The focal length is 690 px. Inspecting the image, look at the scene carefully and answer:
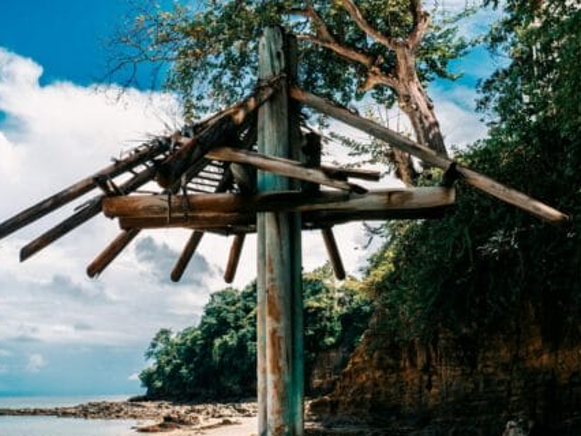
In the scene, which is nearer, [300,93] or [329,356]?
[300,93]

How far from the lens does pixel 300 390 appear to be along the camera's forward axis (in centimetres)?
437

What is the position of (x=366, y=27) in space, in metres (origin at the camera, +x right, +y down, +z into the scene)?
(1.52, -3.84, 14.33)

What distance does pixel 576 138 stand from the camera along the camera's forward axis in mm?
9537

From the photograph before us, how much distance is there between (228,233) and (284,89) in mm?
1517

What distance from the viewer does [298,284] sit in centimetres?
456

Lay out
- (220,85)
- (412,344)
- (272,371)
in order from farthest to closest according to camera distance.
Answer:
(220,85), (412,344), (272,371)

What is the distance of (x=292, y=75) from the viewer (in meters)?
5.01

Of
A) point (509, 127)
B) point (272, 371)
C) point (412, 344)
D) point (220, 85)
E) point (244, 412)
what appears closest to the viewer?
point (272, 371)

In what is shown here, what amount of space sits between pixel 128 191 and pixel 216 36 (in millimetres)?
11379

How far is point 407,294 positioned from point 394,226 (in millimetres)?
1574

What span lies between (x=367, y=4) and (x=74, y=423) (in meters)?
44.3

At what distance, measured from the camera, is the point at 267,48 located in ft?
16.7

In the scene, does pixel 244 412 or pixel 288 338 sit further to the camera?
pixel 244 412

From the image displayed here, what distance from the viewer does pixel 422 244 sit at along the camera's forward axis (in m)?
12.5

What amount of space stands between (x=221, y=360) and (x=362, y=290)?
34048 mm

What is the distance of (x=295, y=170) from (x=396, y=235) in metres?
9.01

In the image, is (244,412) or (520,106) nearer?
(520,106)

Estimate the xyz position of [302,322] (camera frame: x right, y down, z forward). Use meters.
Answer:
(0.08, 0.72, 4.66)

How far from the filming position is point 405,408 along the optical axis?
1350cm

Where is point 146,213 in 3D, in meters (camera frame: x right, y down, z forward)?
(-0.94, -0.03, 4.48)

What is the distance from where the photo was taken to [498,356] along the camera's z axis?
38.8ft

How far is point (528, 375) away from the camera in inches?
442
